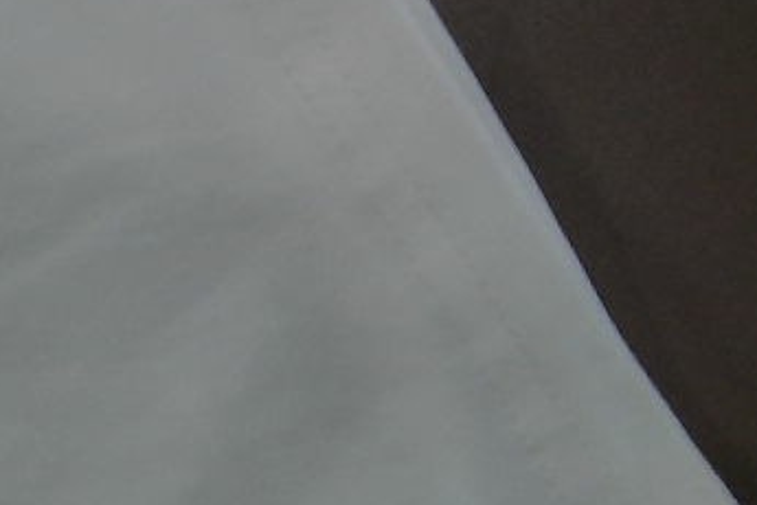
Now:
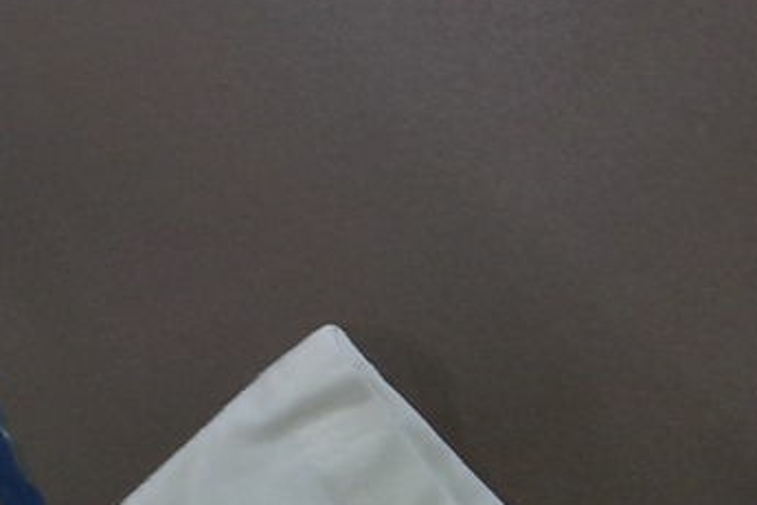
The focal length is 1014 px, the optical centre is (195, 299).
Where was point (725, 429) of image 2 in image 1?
out of view
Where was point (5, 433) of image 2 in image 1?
out of view
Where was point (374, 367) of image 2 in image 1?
out of view
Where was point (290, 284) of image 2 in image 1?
out of view
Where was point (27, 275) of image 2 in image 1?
out of view
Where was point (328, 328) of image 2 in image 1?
out of view
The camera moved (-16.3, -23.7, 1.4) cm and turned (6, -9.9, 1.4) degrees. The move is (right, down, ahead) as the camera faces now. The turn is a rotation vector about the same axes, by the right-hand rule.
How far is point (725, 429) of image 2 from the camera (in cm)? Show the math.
In image 1: out of view, so can't triangulate
Depth ≈ 20.3 cm
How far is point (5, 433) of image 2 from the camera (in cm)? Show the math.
In image 1: out of view, so can't triangulate
Depth ≈ 24.3 cm
